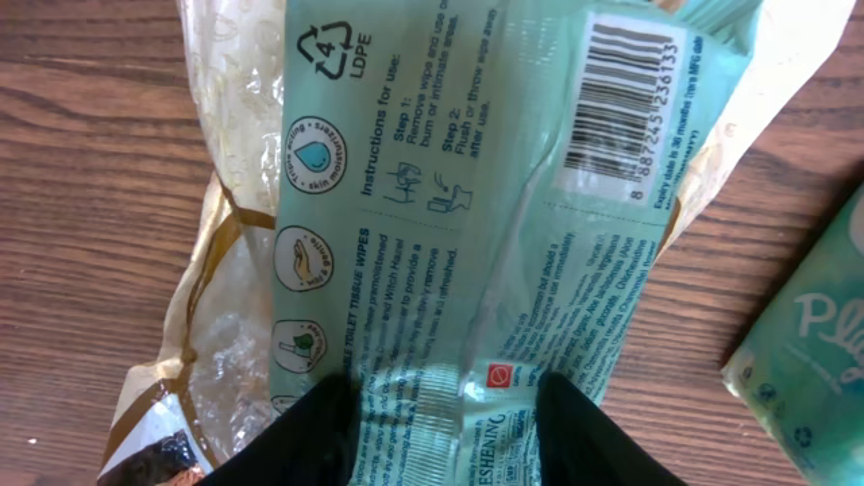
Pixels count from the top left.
Should a person facing the camera turn right to look at the teal tissue packet @ (810, 365)?
A: no B: yes
=> A
The barcode @ (628, 108) lands on which side, right or left, if the image is flipped top-to-bottom?
A: left B: right
=> B
Which side should I shove the barcode @ (628, 108) from, right or left, so it slides out of the frame across the closer side edge?
A: right B: left
=> B
For someone looking through this camera's viewfinder, is the teal tissue packet @ (810, 365) on their right or left?
A: left B: right
=> B
